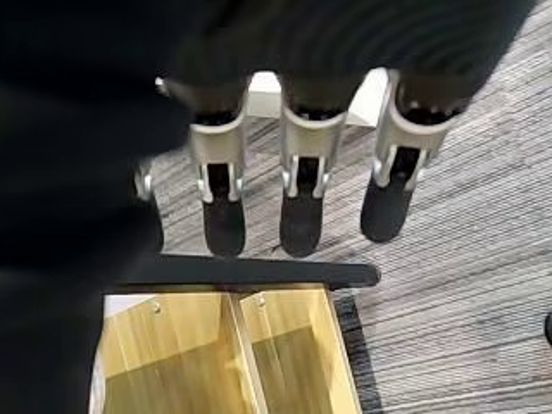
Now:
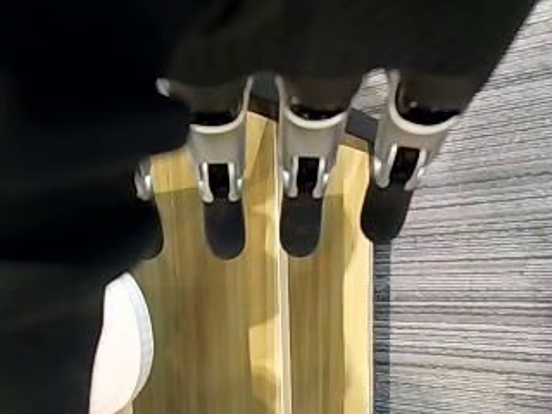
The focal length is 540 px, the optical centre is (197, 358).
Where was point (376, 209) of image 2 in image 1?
on the gripper
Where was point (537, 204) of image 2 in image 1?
[489, 297]
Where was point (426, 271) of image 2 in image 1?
[408, 374]
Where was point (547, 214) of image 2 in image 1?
[501, 305]
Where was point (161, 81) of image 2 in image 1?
on the gripper
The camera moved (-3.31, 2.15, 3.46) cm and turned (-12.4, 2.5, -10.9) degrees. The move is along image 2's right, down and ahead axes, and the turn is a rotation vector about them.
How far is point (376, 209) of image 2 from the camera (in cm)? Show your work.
Match in image 1: it moves with the camera, so can't triangulate
Depth ≈ 17.9 cm
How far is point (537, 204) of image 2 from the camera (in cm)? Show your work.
Match in image 1: (489, 297)
Lens distortion: small
With the camera's turn undone = (489, 297) rotated by (12.4, -2.5, 10.9) degrees = (487, 234)
Shift in x = 487 - 537 = -50 px
Pixels from centre = 487 - 197 = 290 px
Depth = (focal length × move right - pixels from centre × move ahead) / shift = (540 × (-3.31) - 290 × 3.46) / (-50) = (-1787.4 - 1003.4) / (-50) = -2790.8 / (-50) = 55.8 cm
